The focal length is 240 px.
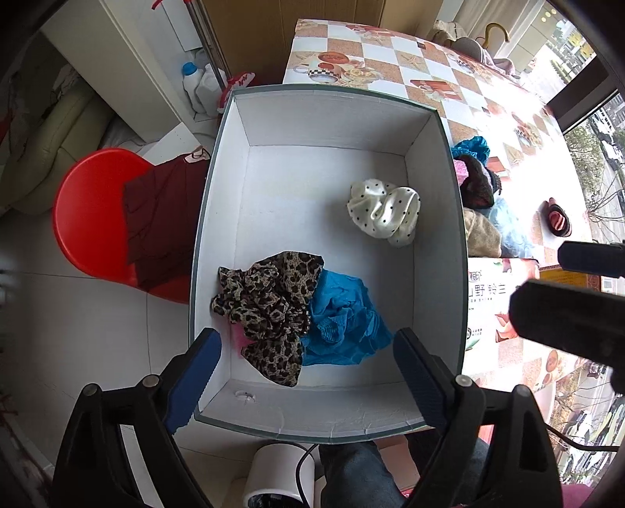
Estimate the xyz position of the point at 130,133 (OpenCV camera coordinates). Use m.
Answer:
(-0.950, -0.720, 0.885)

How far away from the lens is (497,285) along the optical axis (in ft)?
0.618

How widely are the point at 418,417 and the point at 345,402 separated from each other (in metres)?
0.073

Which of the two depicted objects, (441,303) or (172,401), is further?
(441,303)

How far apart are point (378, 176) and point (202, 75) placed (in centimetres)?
96.4

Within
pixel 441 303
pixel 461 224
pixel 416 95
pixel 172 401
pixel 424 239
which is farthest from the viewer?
pixel 416 95

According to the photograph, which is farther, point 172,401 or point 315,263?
point 315,263

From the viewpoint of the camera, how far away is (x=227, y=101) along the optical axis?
0.173 m

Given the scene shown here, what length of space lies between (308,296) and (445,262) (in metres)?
0.125

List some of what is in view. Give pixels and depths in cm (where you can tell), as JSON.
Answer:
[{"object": "white storage box", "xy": [433, 188], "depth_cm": 20.6}, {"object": "pink sponge", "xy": [238, 338], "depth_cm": 22.7}, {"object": "cream polka-dot scrunchie", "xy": [385, 210], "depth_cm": 19.5}, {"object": "red stool", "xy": [93, 219]}, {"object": "leopard-print cloth", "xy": [269, 305], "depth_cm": 19.0}, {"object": "blue cloth", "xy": [342, 317], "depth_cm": 20.2}]

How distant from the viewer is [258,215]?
0.849 feet

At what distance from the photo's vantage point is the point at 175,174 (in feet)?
1.668

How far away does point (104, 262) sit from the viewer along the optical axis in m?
0.419

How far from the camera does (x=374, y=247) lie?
0.839ft

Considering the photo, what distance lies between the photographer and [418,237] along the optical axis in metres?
0.243

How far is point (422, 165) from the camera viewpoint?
22.4cm

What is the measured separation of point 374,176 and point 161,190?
50.9 cm

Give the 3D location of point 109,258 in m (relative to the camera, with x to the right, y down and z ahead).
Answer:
(-0.474, -0.021, 0.433)
